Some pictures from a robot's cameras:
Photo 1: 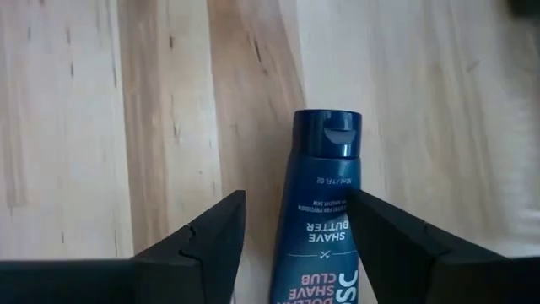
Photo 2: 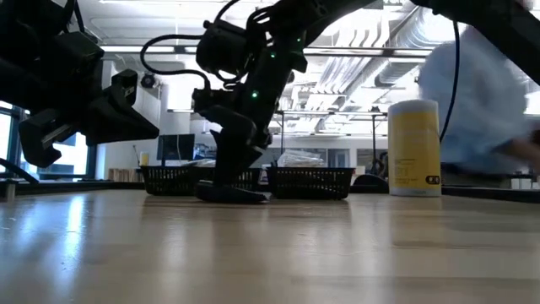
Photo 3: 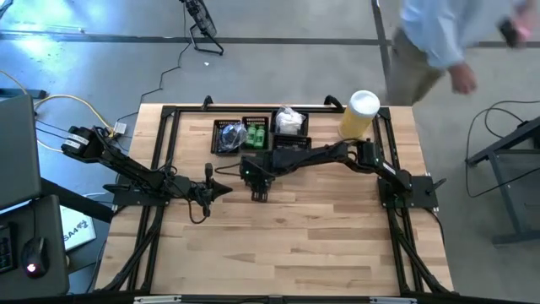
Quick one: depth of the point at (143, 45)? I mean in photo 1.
About 0.128 meters.
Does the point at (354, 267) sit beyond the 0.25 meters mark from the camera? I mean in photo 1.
No.
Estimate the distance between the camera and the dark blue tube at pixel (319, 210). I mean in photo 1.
About 0.107 meters.
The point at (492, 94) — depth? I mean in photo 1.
About 0.130 meters.
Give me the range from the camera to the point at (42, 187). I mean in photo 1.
About 0.123 meters.
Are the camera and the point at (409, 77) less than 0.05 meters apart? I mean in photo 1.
No.
